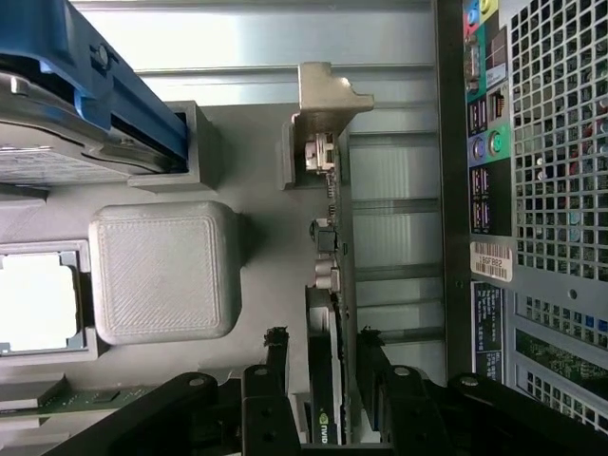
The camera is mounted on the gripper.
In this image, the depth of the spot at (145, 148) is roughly 0.133 m.
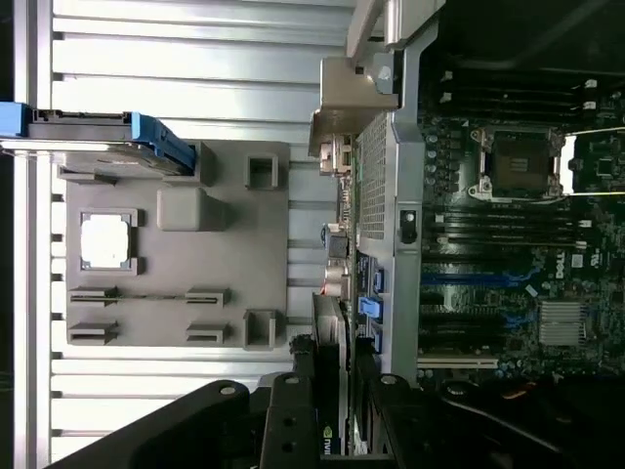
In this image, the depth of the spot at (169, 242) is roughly 0.381 m.
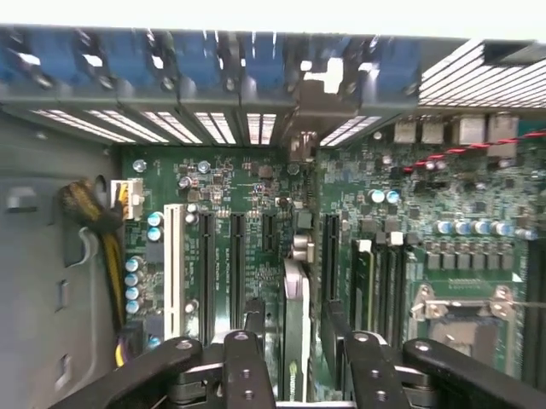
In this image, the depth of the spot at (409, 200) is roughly 0.225 m.
